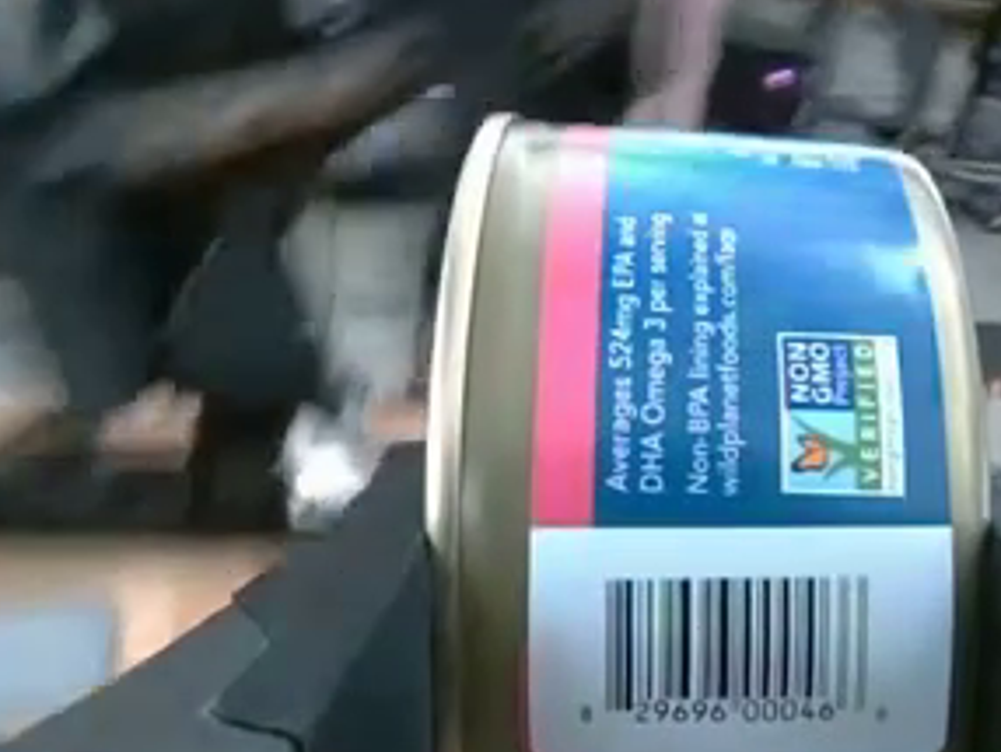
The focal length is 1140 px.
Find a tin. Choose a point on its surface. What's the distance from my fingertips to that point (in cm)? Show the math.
Where the fingertips would meet: at (696, 511), depth: about 10.9 cm
Tin: at (712, 407), depth: about 9.0 cm
Forward = object depth - fingertip depth = 9.0 - 10.9 = -1.9 cm
Right of the fingertips: about -0.1 cm
Down from the fingertips: about -1.1 cm
Straight-line distance = sqrt(forward^2 + right^2 + down^2) = sqrt((-1.9)^2 + (-0.1)^2 + (-1.1)^2) = 2.2 cm
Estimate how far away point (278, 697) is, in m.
0.063
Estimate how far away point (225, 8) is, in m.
0.228
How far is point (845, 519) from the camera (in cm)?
8.9
